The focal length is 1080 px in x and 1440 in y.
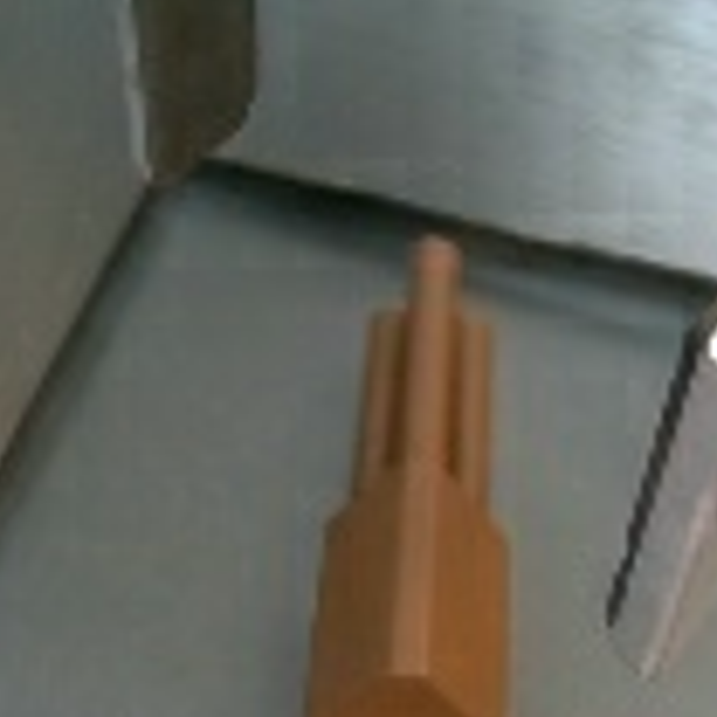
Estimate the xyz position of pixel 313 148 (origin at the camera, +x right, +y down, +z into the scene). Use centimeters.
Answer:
(-1.3, -4.4, 31.8)

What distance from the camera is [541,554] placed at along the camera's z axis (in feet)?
0.839

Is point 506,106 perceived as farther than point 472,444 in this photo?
Yes

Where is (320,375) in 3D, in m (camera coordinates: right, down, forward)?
(-0.010, 0.004, 0.288)

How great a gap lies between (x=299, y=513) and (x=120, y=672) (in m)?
0.053

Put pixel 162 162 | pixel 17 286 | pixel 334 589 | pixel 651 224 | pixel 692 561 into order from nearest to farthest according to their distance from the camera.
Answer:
1. pixel 692 561
2. pixel 162 162
3. pixel 334 589
4. pixel 17 286
5. pixel 651 224

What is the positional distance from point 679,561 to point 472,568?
0.098m

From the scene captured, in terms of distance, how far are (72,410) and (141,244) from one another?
0.052 m

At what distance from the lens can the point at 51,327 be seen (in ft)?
0.919

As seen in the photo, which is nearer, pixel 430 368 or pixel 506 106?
pixel 430 368

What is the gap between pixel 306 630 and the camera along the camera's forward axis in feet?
0.793

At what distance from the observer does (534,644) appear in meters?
0.241

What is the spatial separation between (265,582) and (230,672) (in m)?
0.020

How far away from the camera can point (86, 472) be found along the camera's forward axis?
268 millimetres

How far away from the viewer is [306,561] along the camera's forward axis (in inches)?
9.96

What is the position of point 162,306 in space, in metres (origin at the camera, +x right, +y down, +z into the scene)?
(-0.054, -0.010, 0.302)

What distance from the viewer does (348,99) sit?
0.317 m

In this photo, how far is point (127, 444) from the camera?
27.3 centimetres

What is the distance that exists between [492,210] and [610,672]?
0.360 feet

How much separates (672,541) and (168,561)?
0.157 m

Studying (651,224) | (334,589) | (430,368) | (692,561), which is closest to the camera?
(692,561)

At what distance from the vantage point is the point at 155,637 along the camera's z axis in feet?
0.788
